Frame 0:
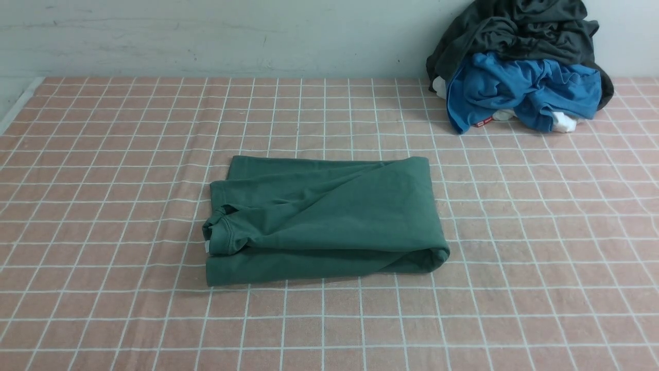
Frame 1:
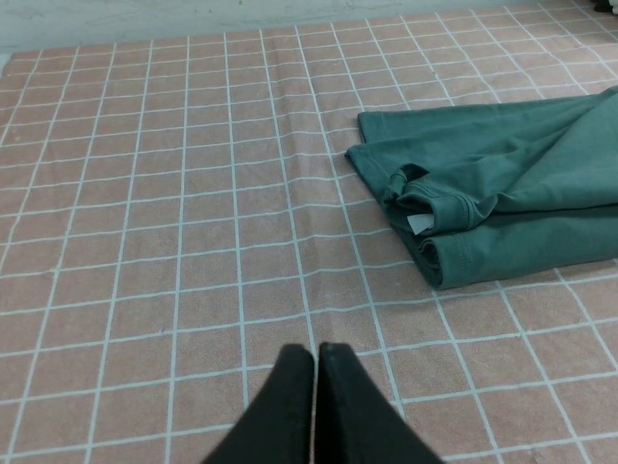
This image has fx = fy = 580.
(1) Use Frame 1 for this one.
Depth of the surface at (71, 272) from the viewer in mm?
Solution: Its depth is about 455 millimetres.
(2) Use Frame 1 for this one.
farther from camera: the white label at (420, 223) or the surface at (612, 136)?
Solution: I'd go with the surface at (612, 136).
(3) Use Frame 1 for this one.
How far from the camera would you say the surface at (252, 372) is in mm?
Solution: I'd say 379 millimetres.
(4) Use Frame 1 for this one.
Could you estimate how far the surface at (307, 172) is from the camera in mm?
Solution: The depth is 530 millimetres.
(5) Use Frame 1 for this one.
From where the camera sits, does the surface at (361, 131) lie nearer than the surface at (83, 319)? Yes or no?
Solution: no
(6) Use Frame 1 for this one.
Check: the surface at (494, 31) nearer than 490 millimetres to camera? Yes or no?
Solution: no
